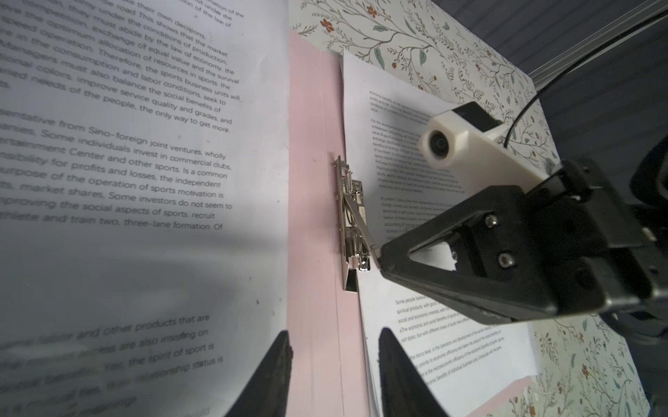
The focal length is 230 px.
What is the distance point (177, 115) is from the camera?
5.48 inches

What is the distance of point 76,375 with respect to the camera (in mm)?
95

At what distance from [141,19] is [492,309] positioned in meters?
0.254

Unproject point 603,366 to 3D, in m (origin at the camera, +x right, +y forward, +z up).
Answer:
(0.442, 0.383, -0.242)

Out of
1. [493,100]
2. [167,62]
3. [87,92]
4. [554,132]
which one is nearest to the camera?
[87,92]

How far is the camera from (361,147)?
0.209 meters

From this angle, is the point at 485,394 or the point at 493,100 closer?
the point at 485,394

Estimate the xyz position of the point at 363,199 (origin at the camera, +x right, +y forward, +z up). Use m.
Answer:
(0.024, 0.195, 0.007)

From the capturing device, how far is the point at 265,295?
5.48 inches

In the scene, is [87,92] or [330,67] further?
[330,67]

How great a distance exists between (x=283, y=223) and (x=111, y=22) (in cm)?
14.5

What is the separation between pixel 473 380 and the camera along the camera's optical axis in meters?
0.211

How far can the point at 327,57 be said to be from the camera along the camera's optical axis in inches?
8.65

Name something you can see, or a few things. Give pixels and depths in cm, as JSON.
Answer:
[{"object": "flat pale pink folder", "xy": [310, 181], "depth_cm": 17.4}, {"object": "silver metal clip", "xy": [352, 216], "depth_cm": 17.5}]

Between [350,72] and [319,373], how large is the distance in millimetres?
234

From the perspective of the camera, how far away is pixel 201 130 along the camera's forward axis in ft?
0.472

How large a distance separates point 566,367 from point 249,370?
16.75 inches

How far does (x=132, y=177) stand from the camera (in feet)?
0.395
